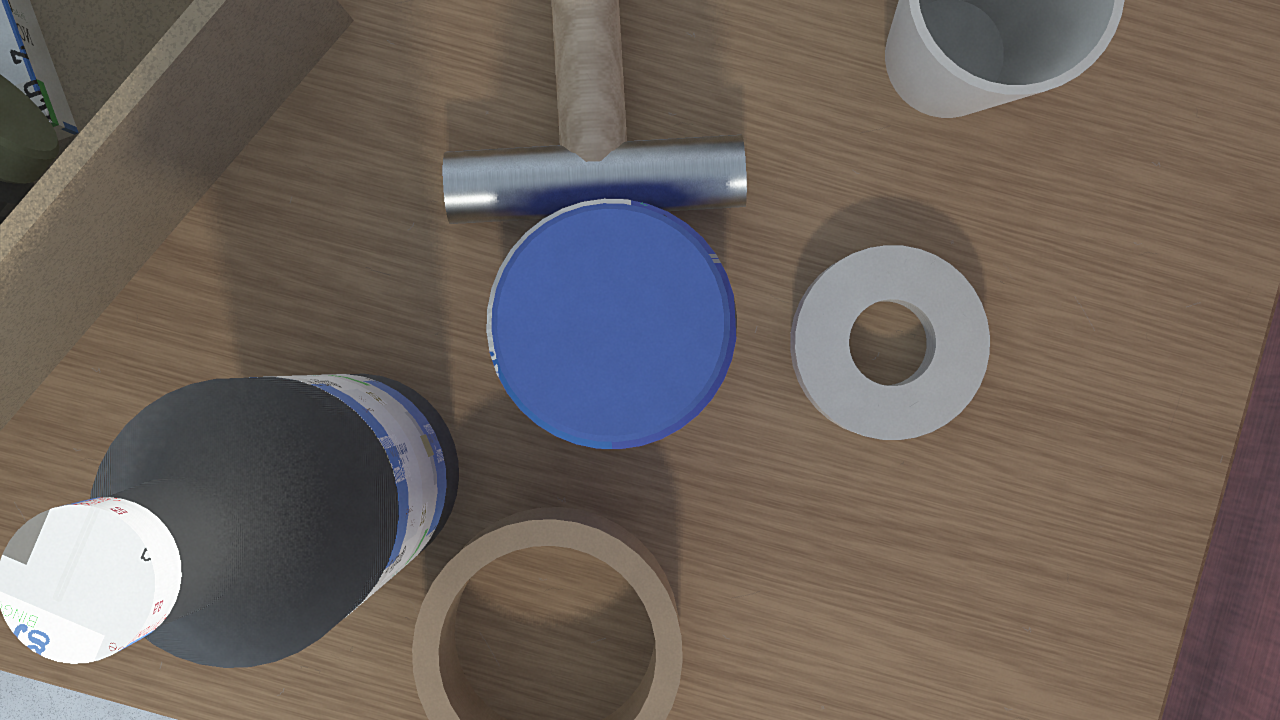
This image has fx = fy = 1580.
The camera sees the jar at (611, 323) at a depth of 19.7in.
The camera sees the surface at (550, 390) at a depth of 19.7in.
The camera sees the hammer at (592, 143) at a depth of 22.6in.
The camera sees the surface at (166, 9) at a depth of 23.5in.
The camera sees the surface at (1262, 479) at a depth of 24.2in.
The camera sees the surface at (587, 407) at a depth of 19.7in.
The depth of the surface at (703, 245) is 20.4in.
